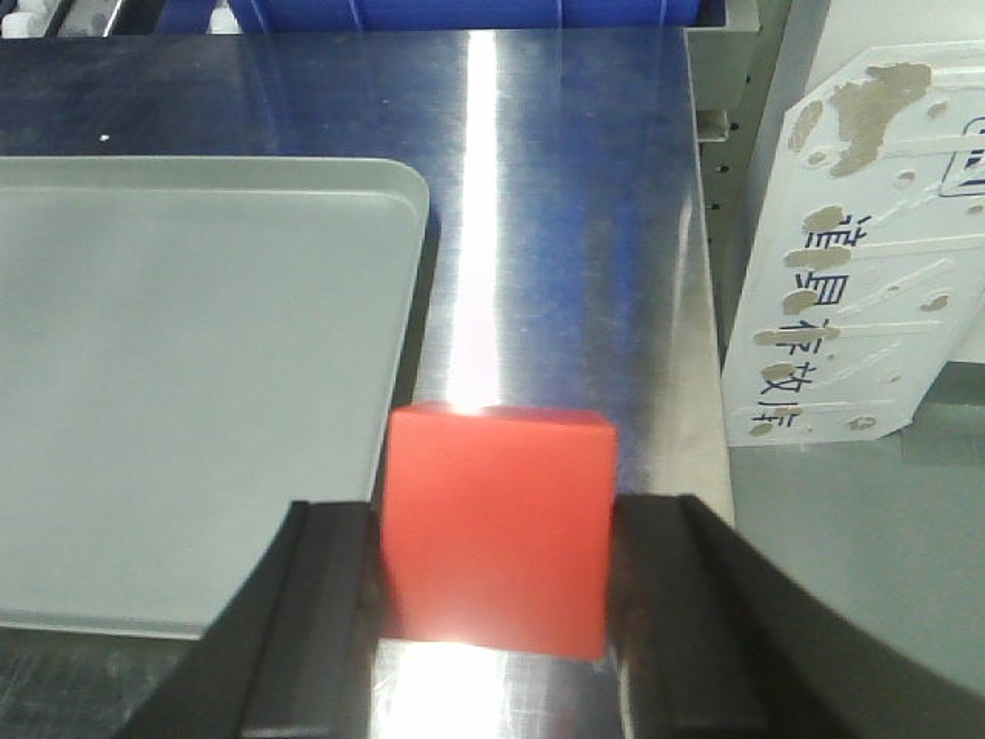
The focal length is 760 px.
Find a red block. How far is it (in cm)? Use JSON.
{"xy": [497, 504], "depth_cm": 10.4}
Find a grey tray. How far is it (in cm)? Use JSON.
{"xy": [203, 311], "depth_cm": 36.6}
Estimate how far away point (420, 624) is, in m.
0.105
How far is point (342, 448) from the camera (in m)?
0.316
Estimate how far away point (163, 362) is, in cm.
35.0
